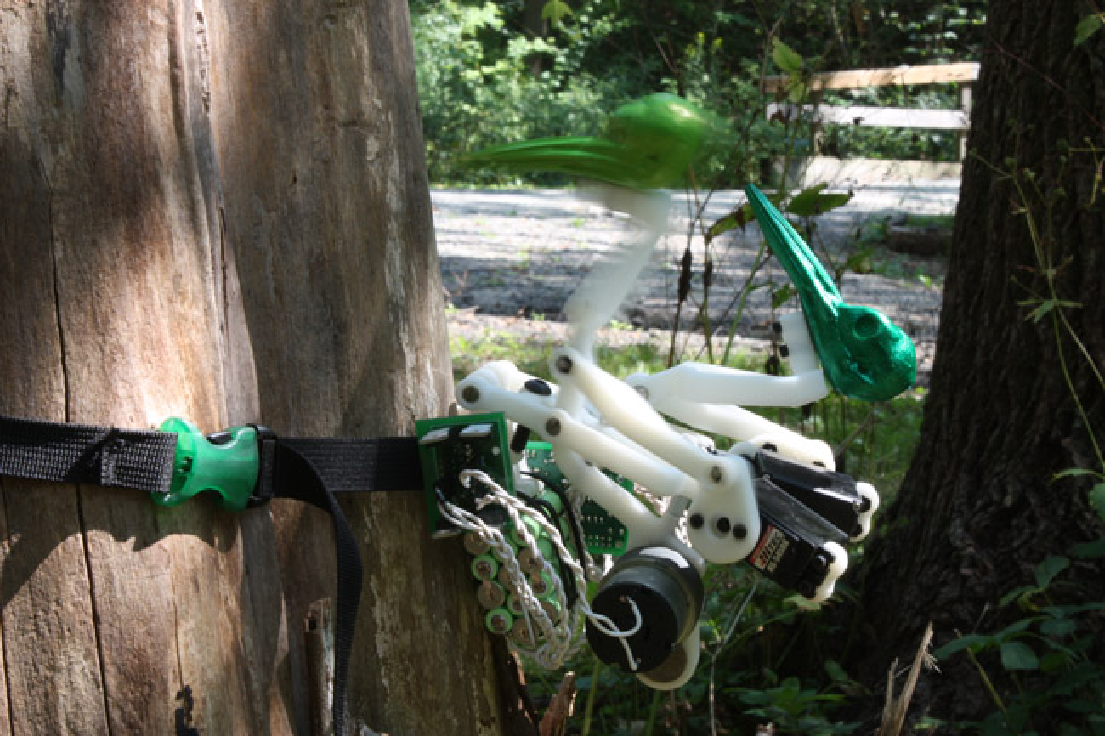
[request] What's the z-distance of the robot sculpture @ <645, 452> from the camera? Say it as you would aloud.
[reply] Ninety centimetres.
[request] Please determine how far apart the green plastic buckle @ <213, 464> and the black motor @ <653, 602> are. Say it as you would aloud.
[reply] Twenty-two centimetres.
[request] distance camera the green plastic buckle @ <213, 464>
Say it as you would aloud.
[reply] Eighty centimetres.
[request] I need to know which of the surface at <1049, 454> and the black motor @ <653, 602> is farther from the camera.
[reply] The surface at <1049, 454>.
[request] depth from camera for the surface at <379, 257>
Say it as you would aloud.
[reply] Eighty-eight centimetres.
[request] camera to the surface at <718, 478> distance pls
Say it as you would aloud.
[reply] Eighty-seven centimetres.
